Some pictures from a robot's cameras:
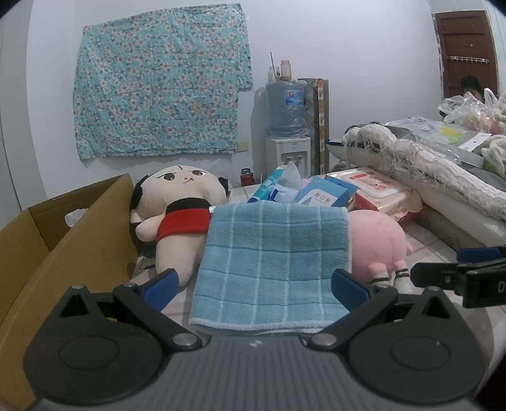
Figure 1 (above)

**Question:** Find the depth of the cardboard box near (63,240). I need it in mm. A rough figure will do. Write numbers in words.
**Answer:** one hundred seventy-seven millimetres

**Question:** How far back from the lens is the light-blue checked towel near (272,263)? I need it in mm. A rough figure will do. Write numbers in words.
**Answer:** two hundred forty-nine millimetres

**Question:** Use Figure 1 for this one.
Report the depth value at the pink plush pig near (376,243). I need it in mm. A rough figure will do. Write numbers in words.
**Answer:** two hundred thirty-seven millimetres

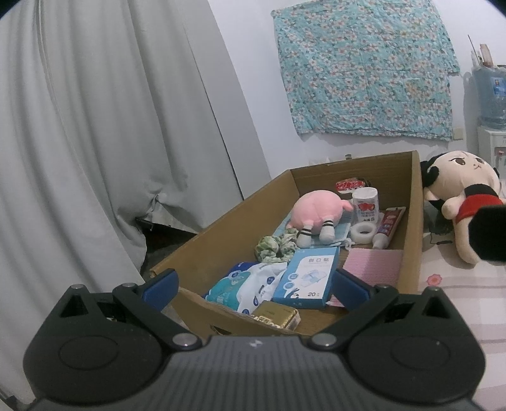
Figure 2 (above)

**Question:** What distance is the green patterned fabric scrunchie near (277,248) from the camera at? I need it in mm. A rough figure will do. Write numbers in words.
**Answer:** four hundred three millimetres

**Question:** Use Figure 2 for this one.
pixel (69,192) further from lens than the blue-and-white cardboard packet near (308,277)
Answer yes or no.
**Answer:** yes

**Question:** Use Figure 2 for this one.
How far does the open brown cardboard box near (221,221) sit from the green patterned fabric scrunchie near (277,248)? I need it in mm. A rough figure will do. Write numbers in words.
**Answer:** one hundred seven millimetres

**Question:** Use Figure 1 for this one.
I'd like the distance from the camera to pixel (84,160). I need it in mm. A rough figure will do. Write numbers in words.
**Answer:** one thousand four hundred thirteen millimetres

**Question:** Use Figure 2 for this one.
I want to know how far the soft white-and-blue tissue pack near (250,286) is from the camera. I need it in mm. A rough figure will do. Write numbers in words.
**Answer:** two hundred ninety-four millimetres

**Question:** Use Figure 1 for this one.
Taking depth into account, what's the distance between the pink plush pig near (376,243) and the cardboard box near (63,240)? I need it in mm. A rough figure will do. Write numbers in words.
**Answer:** three hundred twenty-four millimetres

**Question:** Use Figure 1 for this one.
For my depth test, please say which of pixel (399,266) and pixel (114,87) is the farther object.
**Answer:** pixel (114,87)

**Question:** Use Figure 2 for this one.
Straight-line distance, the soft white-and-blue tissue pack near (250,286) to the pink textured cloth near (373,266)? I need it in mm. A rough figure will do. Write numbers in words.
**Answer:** one hundred sixty-three millimetres

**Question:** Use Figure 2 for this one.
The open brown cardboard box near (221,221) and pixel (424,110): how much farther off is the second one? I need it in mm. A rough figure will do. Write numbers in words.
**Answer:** eight hundred twenty-nine millimetres

